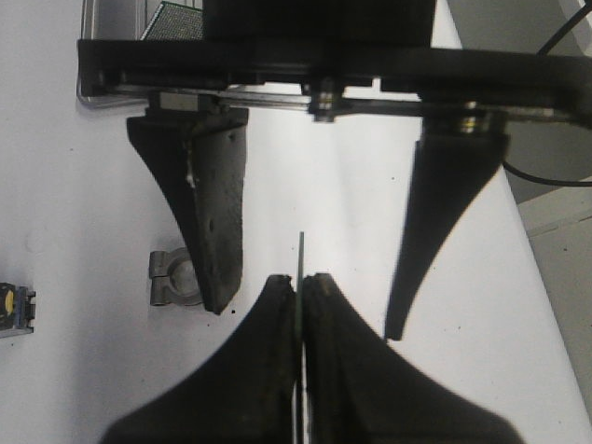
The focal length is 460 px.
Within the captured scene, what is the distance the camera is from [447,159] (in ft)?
0.40

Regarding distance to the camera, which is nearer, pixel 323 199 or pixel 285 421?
pixel 285 421

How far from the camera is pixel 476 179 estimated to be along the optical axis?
123 millimetres

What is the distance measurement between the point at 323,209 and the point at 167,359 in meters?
0.15

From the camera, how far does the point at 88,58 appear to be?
142mm

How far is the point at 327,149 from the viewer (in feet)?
1.18

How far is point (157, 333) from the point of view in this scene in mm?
321

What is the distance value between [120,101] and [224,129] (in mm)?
274

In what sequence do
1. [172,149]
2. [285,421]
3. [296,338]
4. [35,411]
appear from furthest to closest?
[35,411] > [172,149] > [296,338] > [285,421]

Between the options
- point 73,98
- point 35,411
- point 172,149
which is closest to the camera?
point 172,149

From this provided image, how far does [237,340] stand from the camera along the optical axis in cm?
8.9

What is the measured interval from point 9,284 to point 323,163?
0.23m

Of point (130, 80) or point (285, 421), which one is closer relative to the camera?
point (285, 421)

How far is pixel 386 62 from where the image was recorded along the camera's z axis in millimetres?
118

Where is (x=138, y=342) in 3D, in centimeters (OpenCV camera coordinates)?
(-10.8, 8.3, 32.0)

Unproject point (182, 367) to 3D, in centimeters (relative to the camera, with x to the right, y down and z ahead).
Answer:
(-7.6, 9.7, 31.3)

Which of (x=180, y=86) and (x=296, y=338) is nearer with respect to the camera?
(x=296, y=338)

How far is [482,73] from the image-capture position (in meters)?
0.12

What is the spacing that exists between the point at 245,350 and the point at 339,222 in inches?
10.24

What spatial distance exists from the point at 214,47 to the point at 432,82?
0.205 ft

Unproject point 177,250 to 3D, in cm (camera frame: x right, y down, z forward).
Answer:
(-8.5, 2.0, 33.1)

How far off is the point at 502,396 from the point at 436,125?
238 millimetres

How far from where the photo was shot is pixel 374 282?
324 mm
